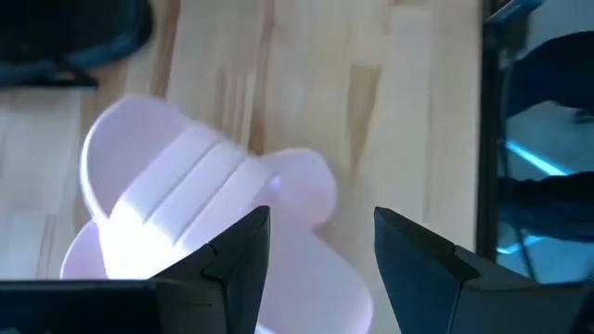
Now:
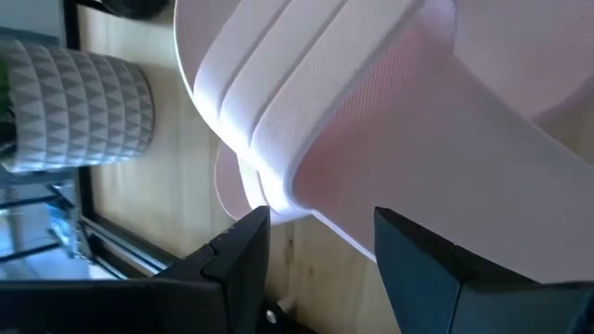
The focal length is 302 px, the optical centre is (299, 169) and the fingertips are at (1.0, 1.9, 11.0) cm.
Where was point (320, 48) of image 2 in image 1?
[223, 194]
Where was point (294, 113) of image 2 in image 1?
[210, 230]
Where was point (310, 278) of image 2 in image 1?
out of view
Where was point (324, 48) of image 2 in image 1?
[225, 194]
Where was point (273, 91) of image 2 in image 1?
[193, 216]
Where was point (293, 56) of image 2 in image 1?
[205, 196]
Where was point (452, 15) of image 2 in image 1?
[279, 183]
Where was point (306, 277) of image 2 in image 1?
out of view
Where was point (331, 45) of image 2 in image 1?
[230, 193]
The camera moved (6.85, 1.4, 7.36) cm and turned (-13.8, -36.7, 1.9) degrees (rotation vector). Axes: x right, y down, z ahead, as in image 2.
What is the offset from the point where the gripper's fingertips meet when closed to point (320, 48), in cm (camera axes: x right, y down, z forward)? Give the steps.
Same point in image 1: (223, 194)
Lens distortion: small
Without the rotation = (223, 194) rotated by (13.8, 36.7, -1.9) degrees = (425, 117)
Shift in x = 425 - 320 = 105 px
Pixels from centre = 425 - 299 = 126 px
Depth = (focal length * move right - pixels from centre * move ahead) / shift = (302 * 6.85 - 126 * 7.36) / 105 = (2068.7 - 927.36) / 105 = 1141.34 / 105 = 10.9 cm
Right of the camera = (x - centre x) * depth / focal length = (320 - 299) * 10.9 / 302 = 0.8 cm
Down from the camera = (y - centre y) * depth / focal length = (48 - 169) * 10.9 / 302 = -4.4 cm
Offset = (right, down, depth) - fingertips = (0.8, -4.4, 10.9) - (1.0, 1.9, 11.0) = (-0.2, -6.3, -0.1) cm
Between the fingers? no
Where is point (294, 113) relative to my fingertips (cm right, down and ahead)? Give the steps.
Same point in image 1: (210, 230)
Lens distortion: small
Without the rotation = (210, 230) rotated by (13.8, 36.7, -1.9) degrees = (412, 154)
Shift in x = 412 - 294 = 118 px
Pixels from centre = 412 - 299 = 113 px
Depth = (focal length * move right - pixels from centre * move ahead) / shift = (302 * 6.85 - 113 * 7.36) / 118 = (2068.7 - 831.68) / 118 = 1237.02 / 118 = 10.5 cm
Right of the camera = (x - centre x) * depth / focal length = (294 - 299) * 10.5 / 302 = -0.2 cm
Down from the camera = (y - centre y) * depth / focal length = (113 - 169) * 10.5 / 302 = -1.9 cm
Offset = (right, down, depth) - fingertips = (-0.2, -1.9, 10.5) - (1.0, 1.9, 11.0) = (-1.2, -3.8, -0.5) cm
Between the fingers? no
